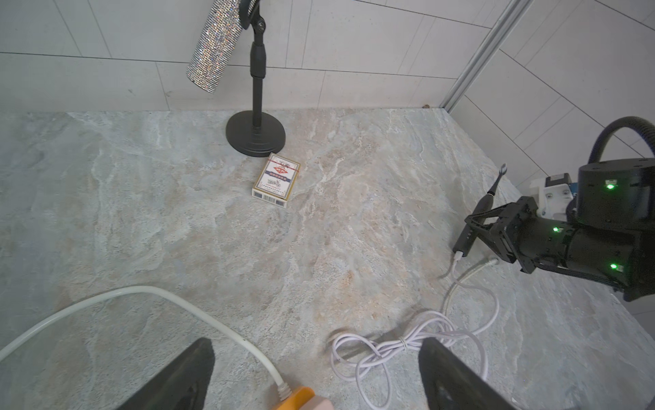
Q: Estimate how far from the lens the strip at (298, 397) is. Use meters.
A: It's 0.225 meters away.
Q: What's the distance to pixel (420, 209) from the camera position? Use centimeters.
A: Pixel (420, 209) sits about 44.6 centimeters away.
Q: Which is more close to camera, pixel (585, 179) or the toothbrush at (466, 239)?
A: pixel (585, 179)
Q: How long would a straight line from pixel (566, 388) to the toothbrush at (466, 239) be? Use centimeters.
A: Just about 22.9 centimeters.
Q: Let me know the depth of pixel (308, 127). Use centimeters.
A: Somewhere near 49.5 centimeters.
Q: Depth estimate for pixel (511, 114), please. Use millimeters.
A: Its depth is about 599 millimeters.
